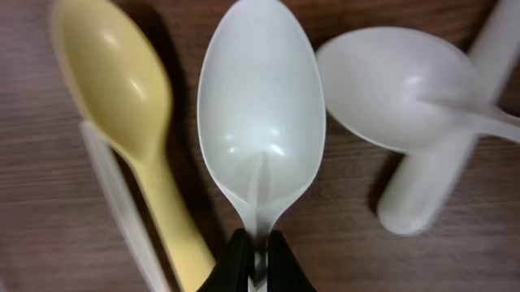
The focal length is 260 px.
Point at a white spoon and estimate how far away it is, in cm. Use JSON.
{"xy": [261, 106], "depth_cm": 8.5}
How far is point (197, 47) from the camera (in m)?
0.096
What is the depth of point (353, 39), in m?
0.085
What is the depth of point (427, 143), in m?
0.092
